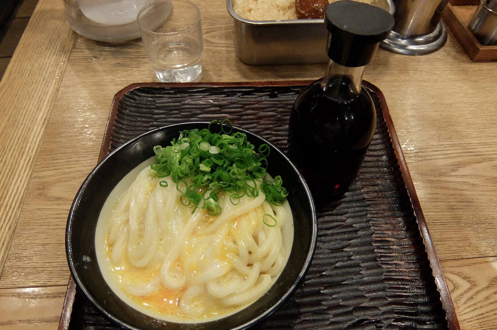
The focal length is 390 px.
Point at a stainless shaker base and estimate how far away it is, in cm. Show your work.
Location: (416, 42)
Edges: (380, 47), (446, 37)
Apparent span = sqrt((446 - 380)^2 + (47 - 37)^2) = 67 px
True span: about 8.8 cm
Depth = focal length * true span / apparent span = 390 * 8.8 / 67 = 51.2 cm
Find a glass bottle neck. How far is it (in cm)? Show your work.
Location: (342, 81)
Edges: (321, 85), (362, 79)
Apparent span = sqrt((362 - 321)^2 + (85 - 79)^2) = 41 px
True span: about 3.1 cm
Depth = focal length * true span / apparent span = 390 * 3.1 / 41 = 29.5 cm
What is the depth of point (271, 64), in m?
0.482
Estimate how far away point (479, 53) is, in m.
0.488
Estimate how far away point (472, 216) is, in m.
0.360
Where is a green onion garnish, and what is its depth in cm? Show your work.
Location: (216, 168)
Edges: (155, 157), (280, 180)
Apparent span = sqrt((280 - 155)^2 + (180 - 157)^2) = 127 px
True span: about 9.9 cm
Depth = focal length * true span / apparent span = 390 * 9.9 / 127 = 30.4 cm
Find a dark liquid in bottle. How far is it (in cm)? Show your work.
Location: (330, 138)
Edges: (323, 199), (336, 86)
Apparent span = sqrt((336 - 323)^2 + (199 - 86)^2) = 114 px
True span: about 8.8 cm
Depth = focal length * true span / apparent span = 390 * 8.8 / 114 = 30.1 cm
